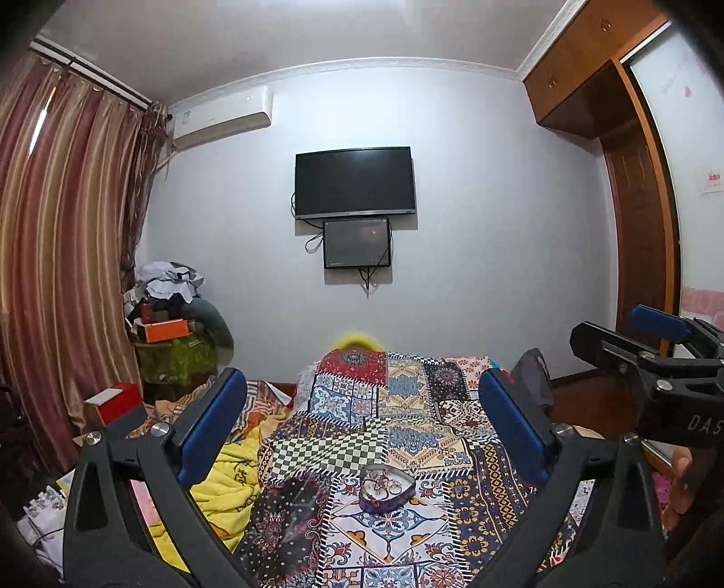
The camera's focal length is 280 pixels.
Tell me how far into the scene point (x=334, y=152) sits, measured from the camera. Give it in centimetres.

approx. 157.7 cm

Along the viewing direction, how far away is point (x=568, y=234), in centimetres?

approx. 160.2 cm

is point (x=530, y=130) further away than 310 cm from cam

no

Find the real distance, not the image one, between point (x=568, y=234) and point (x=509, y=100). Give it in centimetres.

approx. 112.3 cm

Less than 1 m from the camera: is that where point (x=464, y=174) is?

no

